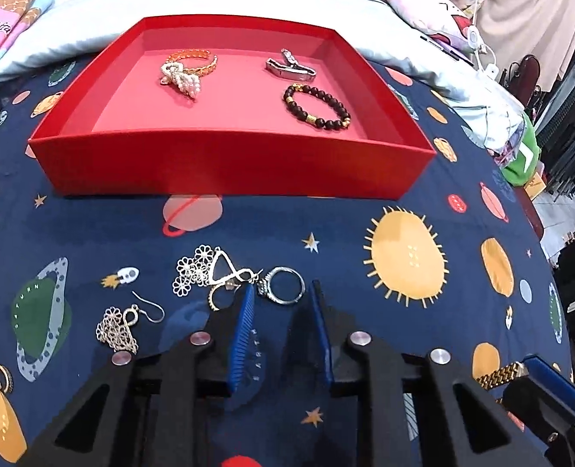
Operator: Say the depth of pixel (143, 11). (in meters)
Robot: Close to 0.241 meters.
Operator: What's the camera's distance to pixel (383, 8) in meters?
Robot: About 0.667 meters.
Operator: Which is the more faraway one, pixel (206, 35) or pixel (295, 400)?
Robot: Pixel (206, 35), I'd say.
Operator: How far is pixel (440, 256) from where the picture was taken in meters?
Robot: I'd say 0.168 meters.
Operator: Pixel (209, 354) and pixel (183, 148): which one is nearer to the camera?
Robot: Looks like pixel (209, 354).
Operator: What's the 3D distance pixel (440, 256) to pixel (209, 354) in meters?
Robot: Straight line: 0.164 meters.
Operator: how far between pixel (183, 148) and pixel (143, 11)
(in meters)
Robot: I get 0.347 meters.
